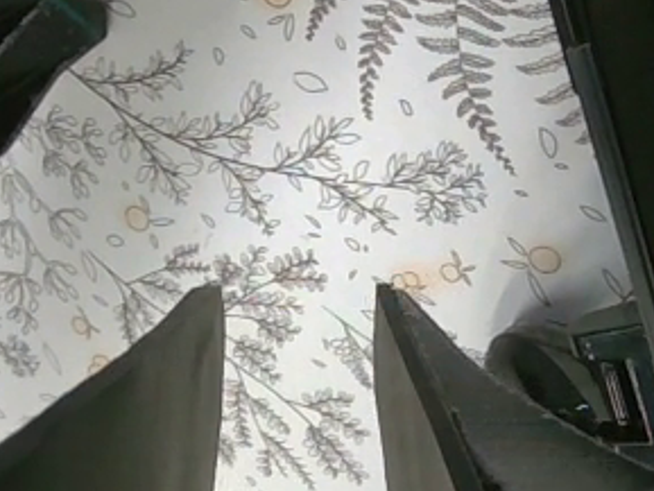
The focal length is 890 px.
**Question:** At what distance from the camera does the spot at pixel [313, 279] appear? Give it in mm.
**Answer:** about 280 mm

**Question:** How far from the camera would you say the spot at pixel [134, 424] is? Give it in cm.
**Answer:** about 8.9 cm

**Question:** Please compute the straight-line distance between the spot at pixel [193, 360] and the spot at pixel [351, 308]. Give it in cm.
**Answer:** about 17.1 cm

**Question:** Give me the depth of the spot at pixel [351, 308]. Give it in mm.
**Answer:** about 278 mm

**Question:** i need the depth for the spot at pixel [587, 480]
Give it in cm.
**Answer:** about 7.2 cm

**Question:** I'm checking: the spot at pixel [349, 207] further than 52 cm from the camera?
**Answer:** no

